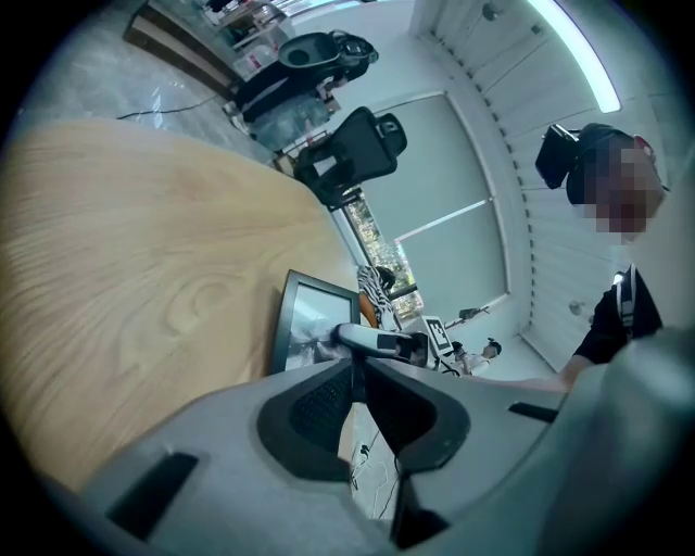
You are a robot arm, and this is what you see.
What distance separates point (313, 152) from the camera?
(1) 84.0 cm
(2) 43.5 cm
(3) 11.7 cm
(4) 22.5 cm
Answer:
1
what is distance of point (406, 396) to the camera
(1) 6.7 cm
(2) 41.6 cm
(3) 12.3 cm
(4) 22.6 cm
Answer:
1
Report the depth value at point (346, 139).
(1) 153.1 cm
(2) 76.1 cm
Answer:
2
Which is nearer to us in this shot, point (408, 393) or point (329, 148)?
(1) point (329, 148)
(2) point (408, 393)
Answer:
2
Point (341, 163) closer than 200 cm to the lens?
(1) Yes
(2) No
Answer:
1
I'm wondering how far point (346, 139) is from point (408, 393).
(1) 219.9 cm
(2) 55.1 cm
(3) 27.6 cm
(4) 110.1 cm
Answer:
4
